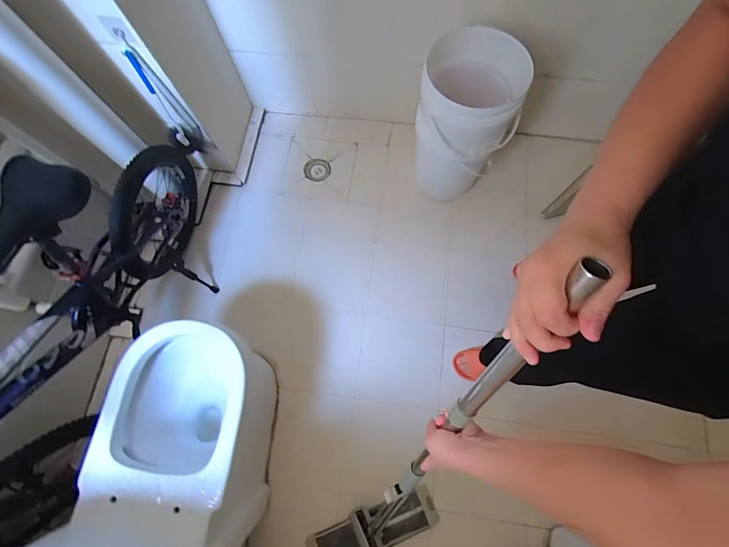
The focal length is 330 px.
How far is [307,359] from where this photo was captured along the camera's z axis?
1.212m

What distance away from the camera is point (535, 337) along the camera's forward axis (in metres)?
0.284

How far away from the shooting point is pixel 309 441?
113.2 centimetres

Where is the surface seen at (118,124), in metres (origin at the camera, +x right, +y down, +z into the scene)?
(-0.736, -0.446, 1.003)

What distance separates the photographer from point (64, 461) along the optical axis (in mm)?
910

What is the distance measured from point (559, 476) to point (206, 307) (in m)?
1.334

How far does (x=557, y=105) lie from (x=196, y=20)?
139.1 cm

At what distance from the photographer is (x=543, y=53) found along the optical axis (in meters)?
1.177

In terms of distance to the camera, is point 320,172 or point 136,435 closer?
point 136,435

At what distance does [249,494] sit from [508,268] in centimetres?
119.7

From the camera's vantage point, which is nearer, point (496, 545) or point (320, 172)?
point (496, 545)

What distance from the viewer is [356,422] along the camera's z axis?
3.807 feet

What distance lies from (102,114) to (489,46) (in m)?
1.178

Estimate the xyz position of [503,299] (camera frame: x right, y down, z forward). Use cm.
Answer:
(53.4, 10.0, 126.4)

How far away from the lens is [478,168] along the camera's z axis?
121.2 centimetres

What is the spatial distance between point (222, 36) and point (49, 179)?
2.982 feet

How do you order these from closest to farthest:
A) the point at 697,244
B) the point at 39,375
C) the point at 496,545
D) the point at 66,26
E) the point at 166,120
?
the point at 697,244 < the point at 39,375 < the point at 66,26 < the point at 496,545 < the point at 166,120

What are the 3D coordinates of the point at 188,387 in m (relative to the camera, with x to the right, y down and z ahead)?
(-0.536, 0.348, 1.010)

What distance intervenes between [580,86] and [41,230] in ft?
5.676

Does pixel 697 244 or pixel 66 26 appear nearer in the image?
pixel 697 244

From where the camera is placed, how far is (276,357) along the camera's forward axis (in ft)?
3.963

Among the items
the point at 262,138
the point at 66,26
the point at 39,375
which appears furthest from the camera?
the point at 262,138

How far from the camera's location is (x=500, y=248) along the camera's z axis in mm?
1339
